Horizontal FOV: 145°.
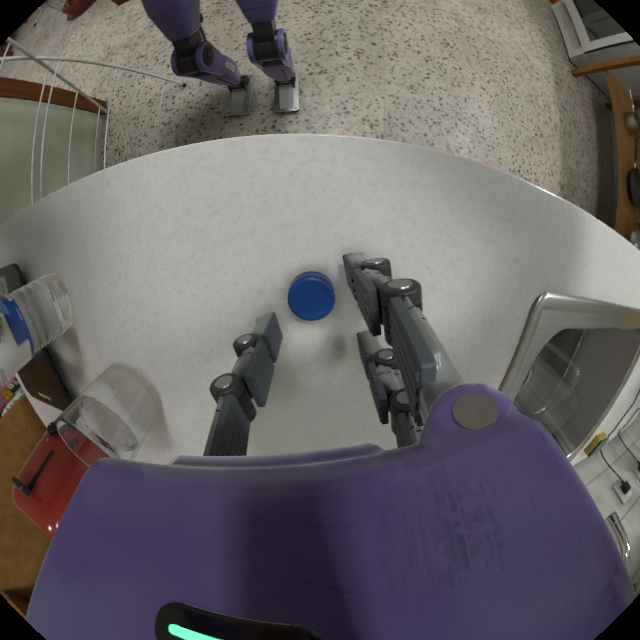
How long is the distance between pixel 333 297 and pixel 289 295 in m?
0.03

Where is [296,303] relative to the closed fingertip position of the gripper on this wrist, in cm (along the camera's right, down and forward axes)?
(-1.2, -1.8, 1.3)

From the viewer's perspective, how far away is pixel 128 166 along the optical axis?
0.12 meters

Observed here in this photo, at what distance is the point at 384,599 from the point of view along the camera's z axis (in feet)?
0.04

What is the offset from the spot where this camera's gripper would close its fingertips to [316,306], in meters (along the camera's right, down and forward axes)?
(0.000, -0.016, 0.014)

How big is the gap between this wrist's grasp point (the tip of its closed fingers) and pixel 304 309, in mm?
22

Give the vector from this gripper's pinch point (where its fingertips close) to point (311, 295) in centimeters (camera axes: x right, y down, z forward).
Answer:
(-0.3, -2.3, 1.1)

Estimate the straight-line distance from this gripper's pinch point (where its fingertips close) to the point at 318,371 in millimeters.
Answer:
62

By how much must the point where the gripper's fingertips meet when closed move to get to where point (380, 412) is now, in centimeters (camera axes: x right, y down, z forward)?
(3.2, 3.8, -3.0)

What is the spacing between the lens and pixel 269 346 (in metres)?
0.14

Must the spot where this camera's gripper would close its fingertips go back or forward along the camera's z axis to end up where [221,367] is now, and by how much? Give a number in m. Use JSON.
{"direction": "forward", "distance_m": 0.050}

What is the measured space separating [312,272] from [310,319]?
0.03 metres

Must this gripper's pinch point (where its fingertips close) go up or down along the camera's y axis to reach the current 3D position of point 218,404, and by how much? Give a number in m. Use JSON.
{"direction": "down", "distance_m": 0.026}

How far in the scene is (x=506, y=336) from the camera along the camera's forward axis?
190 millimetres

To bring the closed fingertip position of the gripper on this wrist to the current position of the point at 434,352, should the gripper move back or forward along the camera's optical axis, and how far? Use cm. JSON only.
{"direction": "back", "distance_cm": 9.7}

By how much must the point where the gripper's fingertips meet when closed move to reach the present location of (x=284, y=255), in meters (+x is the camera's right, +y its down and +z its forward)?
(-0.020, -0.049, 0.012)

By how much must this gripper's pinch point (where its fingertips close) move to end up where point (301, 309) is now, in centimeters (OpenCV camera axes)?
(-0.9, -1.4, 1.5)

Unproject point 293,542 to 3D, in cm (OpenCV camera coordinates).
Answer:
(-0.3, 2.4, 2.0)

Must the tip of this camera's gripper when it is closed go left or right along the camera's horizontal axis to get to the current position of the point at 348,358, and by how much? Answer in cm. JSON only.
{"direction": "right", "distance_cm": 2.5}
